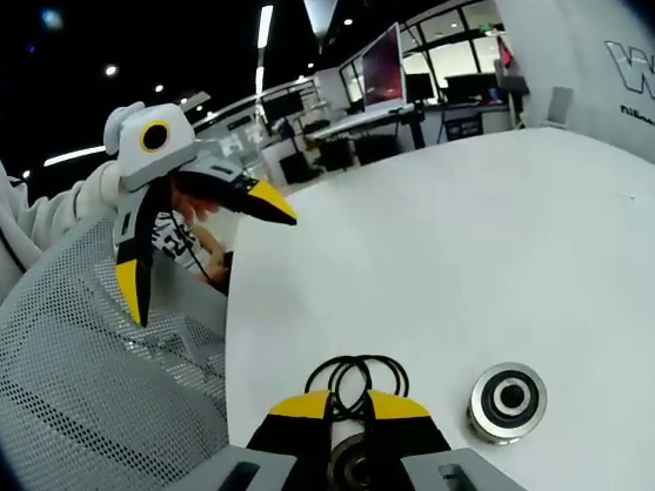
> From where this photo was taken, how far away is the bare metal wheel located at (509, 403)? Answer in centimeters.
7.5 centimetres
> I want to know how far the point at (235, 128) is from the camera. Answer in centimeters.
440.2 centimetres
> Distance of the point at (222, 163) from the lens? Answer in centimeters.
21.8 centimetres
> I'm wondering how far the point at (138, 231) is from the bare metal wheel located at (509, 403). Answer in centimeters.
27.0 centimetres
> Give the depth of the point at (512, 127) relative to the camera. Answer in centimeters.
158.5 centimetres
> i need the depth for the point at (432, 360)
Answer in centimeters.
13.2 centimetres
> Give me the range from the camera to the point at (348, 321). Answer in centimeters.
18.4 centimetres
